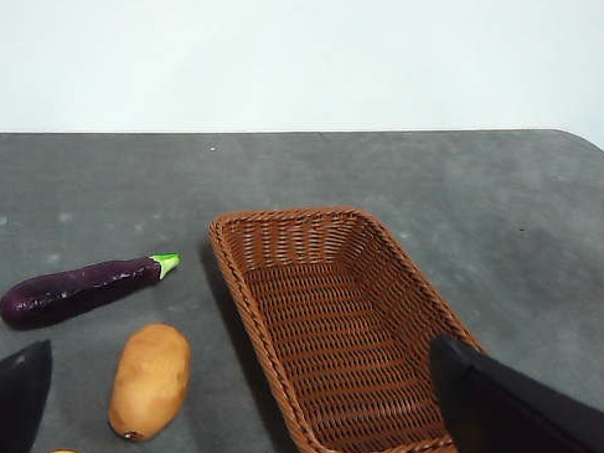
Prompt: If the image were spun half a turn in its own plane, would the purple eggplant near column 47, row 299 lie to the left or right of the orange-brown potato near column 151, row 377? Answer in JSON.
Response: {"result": "right"}

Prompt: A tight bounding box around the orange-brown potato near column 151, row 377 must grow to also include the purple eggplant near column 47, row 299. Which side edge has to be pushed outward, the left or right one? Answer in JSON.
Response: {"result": "left"}

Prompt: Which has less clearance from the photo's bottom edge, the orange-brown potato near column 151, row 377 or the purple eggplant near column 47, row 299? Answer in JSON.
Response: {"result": "the orange-brown potato"}

